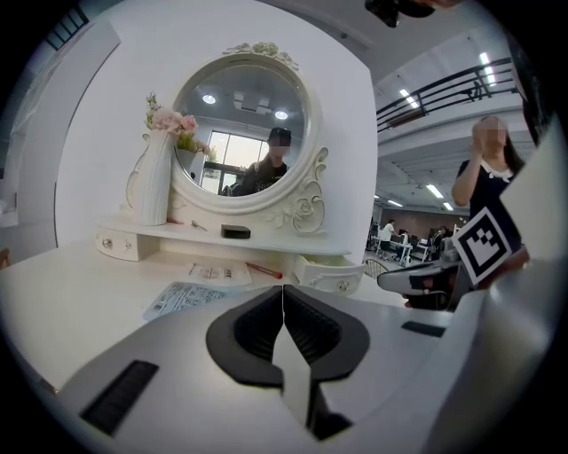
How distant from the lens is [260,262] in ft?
1.29

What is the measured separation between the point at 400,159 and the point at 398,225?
3.33m

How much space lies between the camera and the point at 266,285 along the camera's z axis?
285mm

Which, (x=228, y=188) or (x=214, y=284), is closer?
(x=214, y=284)

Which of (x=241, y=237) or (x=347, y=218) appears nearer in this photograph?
(x=241, y=237)

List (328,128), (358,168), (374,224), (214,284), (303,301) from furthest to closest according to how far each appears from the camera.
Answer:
(374,224) > (358,168) > (328,128) > (214,284) > (303,301)

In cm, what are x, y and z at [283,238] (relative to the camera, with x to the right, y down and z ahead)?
(0.1, 4.1, 38.4)

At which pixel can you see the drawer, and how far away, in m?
[330,277], 0.258 m

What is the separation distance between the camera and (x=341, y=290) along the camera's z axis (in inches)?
10.48

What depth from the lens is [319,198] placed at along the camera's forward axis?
434 mm

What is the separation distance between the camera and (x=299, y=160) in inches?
15.60

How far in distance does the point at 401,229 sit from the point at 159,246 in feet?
21.02

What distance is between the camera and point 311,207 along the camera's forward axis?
0.42m

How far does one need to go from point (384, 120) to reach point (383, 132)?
575 millimetres

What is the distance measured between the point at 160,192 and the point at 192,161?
0.19 m

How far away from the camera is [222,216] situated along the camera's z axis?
14.45 inches

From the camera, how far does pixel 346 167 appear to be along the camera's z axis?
1.604 feet

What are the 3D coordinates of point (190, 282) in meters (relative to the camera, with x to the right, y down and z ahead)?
(-0.184, 0.115, 0.222)
